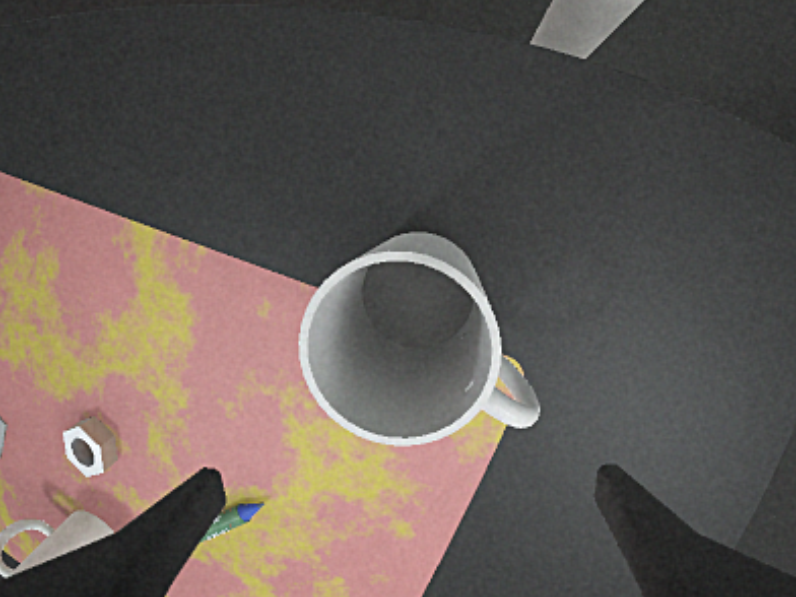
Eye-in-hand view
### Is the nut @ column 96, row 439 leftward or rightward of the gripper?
Left.

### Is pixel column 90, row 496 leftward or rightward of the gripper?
Left.

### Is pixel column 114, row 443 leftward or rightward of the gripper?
Left.

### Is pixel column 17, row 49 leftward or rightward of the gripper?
Left.

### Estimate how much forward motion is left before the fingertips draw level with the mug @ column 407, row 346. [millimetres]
161 mm.

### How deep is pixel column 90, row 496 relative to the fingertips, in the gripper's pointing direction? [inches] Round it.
7 in.

